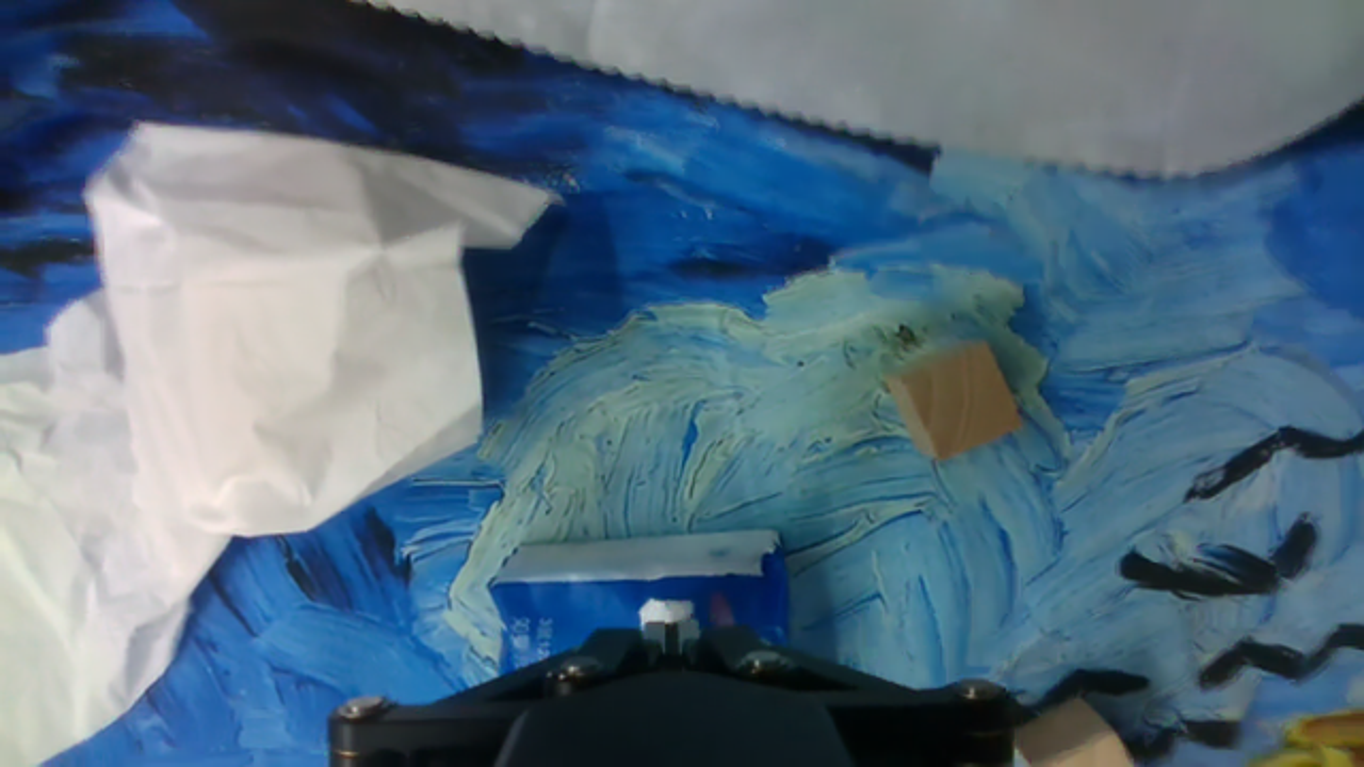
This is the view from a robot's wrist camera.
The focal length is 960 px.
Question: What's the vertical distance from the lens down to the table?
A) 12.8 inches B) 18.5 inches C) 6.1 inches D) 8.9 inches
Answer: A)

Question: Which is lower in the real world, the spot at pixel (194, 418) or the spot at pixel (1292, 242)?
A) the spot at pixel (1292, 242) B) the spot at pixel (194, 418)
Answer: A)

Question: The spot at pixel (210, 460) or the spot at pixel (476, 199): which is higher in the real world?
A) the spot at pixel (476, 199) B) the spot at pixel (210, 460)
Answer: B)

